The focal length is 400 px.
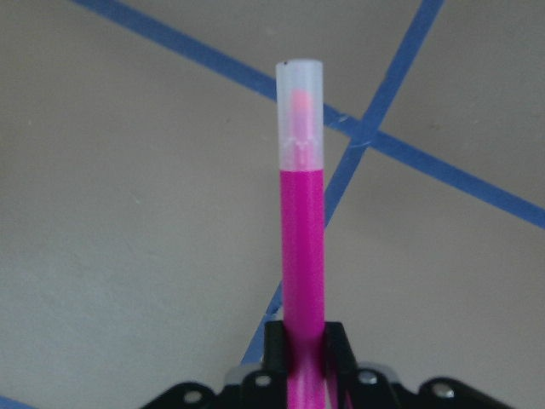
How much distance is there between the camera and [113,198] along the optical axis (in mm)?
217

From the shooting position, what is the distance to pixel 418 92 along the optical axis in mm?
206

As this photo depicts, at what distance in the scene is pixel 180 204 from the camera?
0.716 feet

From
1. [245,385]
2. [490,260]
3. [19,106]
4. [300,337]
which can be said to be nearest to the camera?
[245,385]

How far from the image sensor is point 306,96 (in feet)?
0.441

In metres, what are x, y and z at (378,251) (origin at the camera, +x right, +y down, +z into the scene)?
(0.060, 0.027, 0.226)

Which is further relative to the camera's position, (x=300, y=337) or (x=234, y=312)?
(x=234, y=312)

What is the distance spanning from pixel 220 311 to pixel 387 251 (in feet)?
0.337

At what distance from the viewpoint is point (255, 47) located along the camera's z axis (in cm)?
20.0

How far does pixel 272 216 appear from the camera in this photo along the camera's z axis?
22.0 cm

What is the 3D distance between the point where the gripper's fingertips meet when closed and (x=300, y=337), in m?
0.020

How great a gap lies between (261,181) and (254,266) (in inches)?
1.94

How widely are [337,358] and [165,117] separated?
0.146m

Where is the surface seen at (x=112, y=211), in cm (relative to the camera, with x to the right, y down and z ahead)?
(-8.9, 0.4, 21.9)

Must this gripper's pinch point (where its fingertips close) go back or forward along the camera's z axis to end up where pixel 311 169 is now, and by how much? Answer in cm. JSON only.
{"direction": "back", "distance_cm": 2.3}

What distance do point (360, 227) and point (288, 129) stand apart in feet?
0.341

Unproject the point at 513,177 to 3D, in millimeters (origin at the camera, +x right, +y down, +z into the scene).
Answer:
(131, -15, 217)

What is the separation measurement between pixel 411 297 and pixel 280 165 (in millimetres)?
138

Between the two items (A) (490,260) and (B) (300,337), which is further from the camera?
(A) (490,260)

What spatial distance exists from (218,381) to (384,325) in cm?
10.7

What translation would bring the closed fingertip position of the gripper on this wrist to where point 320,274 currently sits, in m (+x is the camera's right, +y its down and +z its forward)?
(0.005, -0.032, -0.017)

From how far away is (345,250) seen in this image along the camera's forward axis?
0.741 ft

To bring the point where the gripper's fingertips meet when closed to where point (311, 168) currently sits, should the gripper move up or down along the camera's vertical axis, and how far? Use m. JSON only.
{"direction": "up", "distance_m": 0.070}

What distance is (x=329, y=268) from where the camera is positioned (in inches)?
8.99

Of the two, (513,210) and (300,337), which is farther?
(513,210)

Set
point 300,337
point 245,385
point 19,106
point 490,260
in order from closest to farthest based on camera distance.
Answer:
1. point 245,385
2. point 300,337
3. point 19,106
4. point 490,260

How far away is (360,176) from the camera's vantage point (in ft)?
0.709
